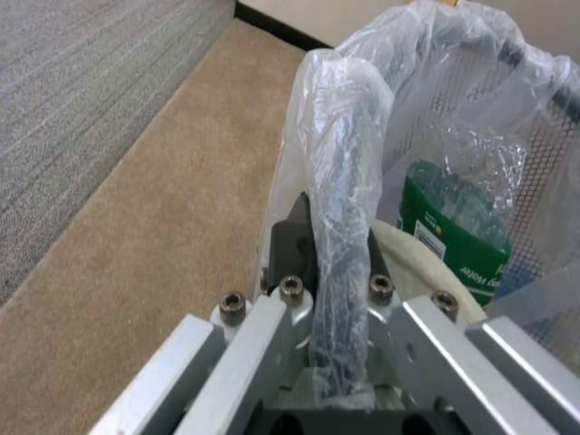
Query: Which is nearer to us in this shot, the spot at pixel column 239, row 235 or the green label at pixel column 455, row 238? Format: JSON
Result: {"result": "green label at pixel column 455, row 238"}
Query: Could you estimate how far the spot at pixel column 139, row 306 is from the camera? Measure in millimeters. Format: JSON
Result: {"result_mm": 454}
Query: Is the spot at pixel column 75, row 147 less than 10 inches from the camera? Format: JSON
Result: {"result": false}
